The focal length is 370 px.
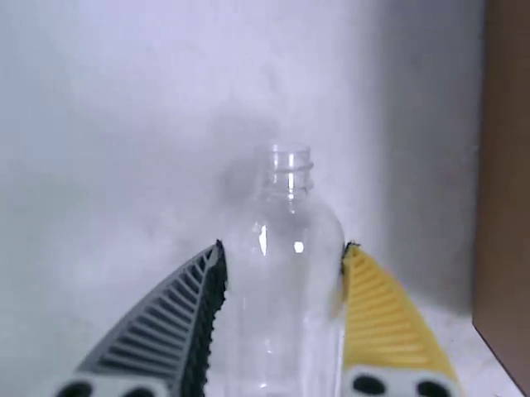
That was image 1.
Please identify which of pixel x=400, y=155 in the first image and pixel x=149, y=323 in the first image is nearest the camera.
Pixel x=149, y=323 in the first image, it seems.
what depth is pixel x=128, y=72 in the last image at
Estimated at 12.7 cm.
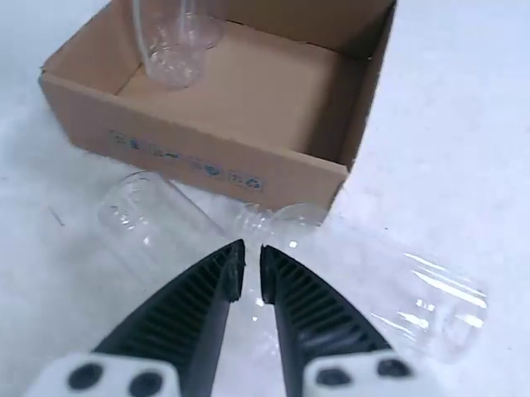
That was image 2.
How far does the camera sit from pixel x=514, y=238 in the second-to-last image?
Somewhere near 12.5 cm.
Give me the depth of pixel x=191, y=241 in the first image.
14.4 cm.
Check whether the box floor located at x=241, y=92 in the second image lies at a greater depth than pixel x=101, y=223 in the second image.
Yes
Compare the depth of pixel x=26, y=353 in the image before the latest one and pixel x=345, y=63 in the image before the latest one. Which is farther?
I'd go with pixel x=26, y=353 in the image before the latest one.
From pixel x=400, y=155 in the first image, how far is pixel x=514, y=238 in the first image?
About 4.6 cm.
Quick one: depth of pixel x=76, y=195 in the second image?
Estimated at 21.8 cm.
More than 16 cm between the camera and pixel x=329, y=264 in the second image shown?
Yes
